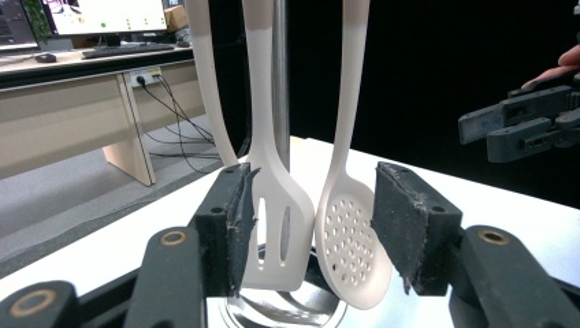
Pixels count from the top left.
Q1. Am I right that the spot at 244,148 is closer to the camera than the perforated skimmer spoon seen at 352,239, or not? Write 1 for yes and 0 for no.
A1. 0

